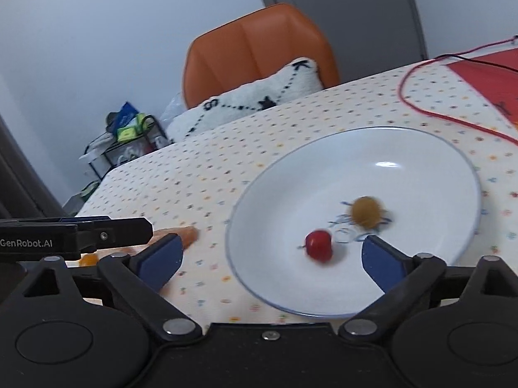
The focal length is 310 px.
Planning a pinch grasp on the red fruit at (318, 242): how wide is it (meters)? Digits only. 0.020
